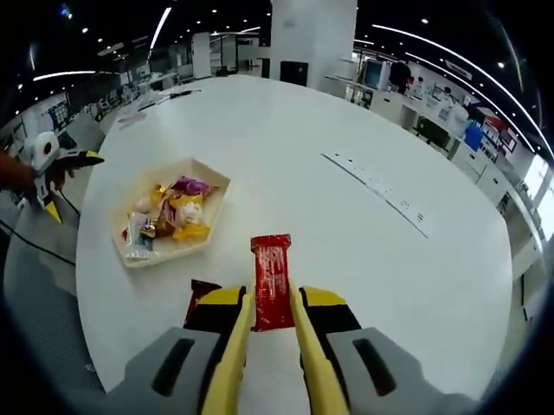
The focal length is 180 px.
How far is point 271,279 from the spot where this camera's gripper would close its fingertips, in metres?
0.015

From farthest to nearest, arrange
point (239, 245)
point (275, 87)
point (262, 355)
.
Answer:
point (275, 87), point (239, 245), point (262, 355)

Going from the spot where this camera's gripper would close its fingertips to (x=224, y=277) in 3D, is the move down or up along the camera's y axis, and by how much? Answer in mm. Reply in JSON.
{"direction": "down", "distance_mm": 29}

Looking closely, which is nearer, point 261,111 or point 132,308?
point 132,308

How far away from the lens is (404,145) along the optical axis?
51.0 centimetres

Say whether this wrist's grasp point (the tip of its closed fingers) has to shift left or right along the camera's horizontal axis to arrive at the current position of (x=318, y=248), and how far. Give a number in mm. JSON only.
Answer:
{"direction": "right", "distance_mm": 47}

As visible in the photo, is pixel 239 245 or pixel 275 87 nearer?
pixel 239 245

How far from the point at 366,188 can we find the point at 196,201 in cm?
30.9

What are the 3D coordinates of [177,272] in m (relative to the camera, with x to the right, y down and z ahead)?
(-0.126, 0.083, 0.203)

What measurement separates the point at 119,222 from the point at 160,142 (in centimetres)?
31.6

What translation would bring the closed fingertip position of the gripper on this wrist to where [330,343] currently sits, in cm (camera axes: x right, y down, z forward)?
(1.0, -0.4, -7.5)

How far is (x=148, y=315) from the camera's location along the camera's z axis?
0.158 metres

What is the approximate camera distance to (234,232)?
0.251 m

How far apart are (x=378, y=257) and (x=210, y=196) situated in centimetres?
27.6

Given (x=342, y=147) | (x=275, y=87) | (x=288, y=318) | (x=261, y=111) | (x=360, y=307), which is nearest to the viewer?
(x=288, y=318)

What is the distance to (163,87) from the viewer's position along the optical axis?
3637 mm

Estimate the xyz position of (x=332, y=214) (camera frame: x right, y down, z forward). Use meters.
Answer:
(0.092, 0.010, 0.280)

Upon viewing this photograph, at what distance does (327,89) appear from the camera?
96.74 inches

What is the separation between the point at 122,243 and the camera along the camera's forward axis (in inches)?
7.75

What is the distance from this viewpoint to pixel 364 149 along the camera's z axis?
0.442 m

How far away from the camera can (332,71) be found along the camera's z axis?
7.411ft

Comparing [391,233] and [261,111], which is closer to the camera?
[391,233]

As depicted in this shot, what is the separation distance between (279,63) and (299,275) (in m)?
3.419

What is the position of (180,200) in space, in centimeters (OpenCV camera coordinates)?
(-14.2, -1.2, 24.9)

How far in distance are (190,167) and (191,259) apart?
0.185 meters

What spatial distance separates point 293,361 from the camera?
0.141 meters

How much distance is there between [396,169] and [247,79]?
137.7cm
